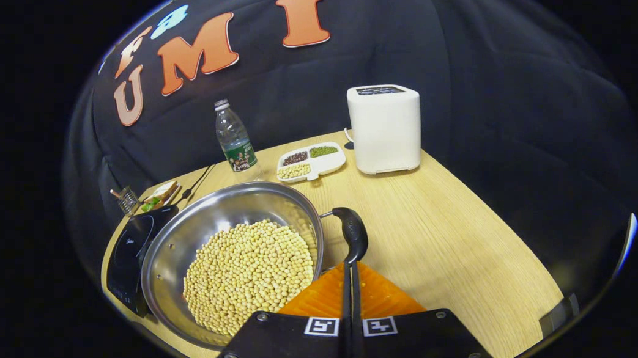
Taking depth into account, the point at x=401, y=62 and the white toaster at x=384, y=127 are 0.491m apart.
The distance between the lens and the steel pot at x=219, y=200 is 0.289m.
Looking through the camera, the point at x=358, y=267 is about 0.123m away.
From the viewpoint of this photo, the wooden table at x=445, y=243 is 0.184m away.
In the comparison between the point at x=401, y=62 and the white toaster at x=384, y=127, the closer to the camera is the white toaster at x=384, y=127.
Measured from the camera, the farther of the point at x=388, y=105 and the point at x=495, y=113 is the point at x=495, y=113.
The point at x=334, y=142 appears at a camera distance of 0.490m.
